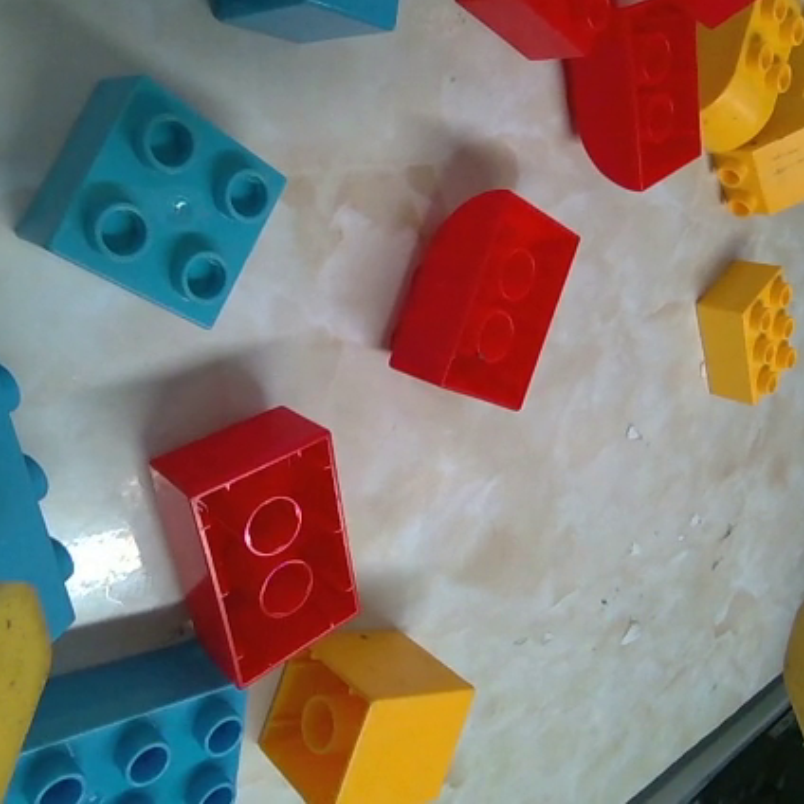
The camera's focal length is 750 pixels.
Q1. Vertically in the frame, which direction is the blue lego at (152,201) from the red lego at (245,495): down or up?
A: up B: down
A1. A

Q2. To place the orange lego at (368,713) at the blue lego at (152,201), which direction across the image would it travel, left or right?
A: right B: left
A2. B

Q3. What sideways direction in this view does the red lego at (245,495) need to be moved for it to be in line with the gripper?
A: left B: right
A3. B

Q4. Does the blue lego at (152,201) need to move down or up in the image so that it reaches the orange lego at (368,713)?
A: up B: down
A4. B

